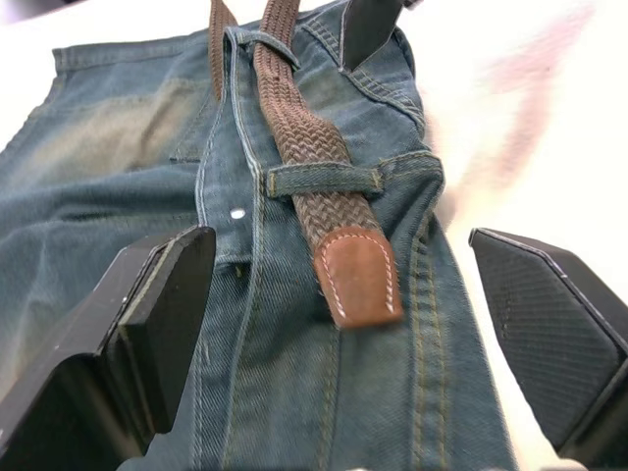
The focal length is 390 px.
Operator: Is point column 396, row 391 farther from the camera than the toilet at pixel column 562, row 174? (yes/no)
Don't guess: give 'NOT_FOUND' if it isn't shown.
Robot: NOT_FOUND
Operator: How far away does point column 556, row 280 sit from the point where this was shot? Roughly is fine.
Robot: Its depth is about 68 mm.
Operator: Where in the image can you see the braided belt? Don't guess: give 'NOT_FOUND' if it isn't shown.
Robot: column 304, row 133
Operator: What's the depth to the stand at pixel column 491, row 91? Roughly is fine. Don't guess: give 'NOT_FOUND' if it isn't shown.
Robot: NOT_FOUND
